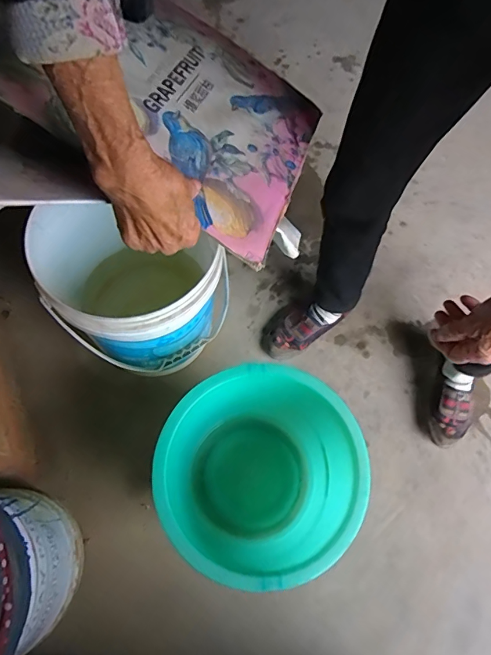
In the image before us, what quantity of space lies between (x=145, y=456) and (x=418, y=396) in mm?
589

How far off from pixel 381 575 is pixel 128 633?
46.0 centimetres

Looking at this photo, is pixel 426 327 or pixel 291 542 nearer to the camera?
pixel 291 542

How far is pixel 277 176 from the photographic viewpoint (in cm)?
54.5

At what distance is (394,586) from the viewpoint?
79.8cm

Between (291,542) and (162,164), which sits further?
(291,542)

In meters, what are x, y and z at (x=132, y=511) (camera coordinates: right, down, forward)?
(-0.215, 0.351, 0.826)

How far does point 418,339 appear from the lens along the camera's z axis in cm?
97.8

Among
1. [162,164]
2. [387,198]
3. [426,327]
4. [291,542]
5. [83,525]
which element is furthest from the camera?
[426,327]

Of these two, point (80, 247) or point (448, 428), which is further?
point (448, 428)

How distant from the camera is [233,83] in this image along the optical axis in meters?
0.593

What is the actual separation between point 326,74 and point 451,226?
61.4cm

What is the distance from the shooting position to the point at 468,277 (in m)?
1.045

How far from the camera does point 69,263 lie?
2.512 ft

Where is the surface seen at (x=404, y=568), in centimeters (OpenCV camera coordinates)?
(29.6, 44.9, 80.8)

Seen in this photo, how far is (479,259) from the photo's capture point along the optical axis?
3.518 feet

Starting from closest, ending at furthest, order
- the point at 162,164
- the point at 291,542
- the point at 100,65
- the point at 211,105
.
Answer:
the point at 100,65
the point at 162,164
the point at 211,105
the point at 291,542

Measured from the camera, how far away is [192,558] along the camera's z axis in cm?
58.3

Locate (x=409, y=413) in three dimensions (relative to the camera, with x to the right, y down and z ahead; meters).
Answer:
(0.350, 0.183, 0.925)

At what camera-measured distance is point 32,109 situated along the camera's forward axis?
0.412 metres

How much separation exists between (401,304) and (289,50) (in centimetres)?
87.1

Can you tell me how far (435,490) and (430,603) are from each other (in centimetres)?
19.6

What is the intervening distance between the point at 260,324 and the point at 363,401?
27.8 cm
